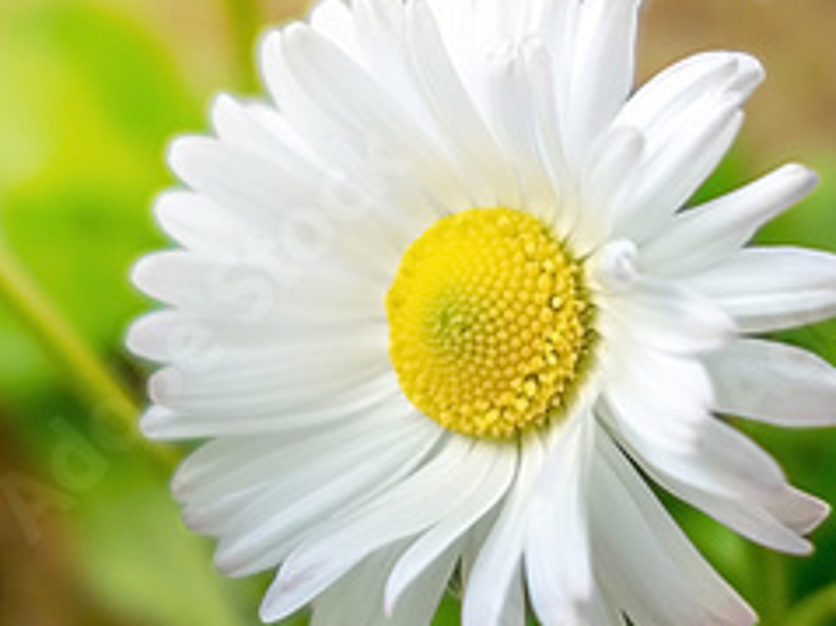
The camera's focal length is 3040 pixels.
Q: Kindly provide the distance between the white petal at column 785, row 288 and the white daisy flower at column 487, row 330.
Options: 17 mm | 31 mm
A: 17 mm
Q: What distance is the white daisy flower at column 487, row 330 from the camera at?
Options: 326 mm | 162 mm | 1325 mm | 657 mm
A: 162 mm
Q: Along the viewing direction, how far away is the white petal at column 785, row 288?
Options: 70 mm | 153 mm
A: 153 mm
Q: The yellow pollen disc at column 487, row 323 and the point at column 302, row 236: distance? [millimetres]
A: 13 mm
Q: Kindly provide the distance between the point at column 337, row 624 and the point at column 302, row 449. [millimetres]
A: 10 mm
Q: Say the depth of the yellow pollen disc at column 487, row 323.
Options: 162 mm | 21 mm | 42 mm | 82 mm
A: 162 mm
